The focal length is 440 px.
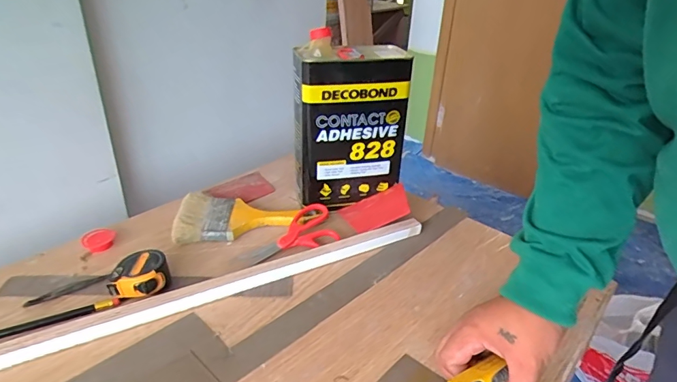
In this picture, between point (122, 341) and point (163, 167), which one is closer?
point (122, 341)

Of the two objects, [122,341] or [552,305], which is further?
[122,341]

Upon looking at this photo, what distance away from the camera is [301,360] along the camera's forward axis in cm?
47.0

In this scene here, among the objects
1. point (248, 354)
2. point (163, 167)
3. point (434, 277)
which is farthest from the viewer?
point (163, 167)

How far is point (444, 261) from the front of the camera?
0.619 metres

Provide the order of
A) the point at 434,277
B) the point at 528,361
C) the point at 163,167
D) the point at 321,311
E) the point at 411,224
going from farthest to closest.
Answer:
the point at 163,167 > the point at 411,224 > the point at 434,277 > the point at 321,311 > the point at 528,361

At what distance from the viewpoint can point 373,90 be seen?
0.632 meters

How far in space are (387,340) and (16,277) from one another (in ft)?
1.586

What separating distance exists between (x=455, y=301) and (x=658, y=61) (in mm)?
374

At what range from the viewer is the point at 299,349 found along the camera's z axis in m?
0.483

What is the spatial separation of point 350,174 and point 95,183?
19.71 inches

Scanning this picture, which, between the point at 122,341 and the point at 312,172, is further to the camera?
the point at 312,172

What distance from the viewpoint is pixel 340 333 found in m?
0.504

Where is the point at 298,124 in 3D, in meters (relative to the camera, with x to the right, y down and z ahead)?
(-0.059, -0.098, 0.651)

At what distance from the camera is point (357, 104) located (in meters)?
0.634

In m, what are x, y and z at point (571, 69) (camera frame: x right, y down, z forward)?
(0.194, -0.100, 0.365)

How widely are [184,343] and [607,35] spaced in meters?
0.493

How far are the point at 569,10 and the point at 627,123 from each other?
10.6cm

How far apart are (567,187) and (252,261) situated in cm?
39.3

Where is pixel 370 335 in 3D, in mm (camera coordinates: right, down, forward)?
(37, 165, 503)

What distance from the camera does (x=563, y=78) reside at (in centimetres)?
37.1

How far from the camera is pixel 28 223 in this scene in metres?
0.831

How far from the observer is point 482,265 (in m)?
0.619
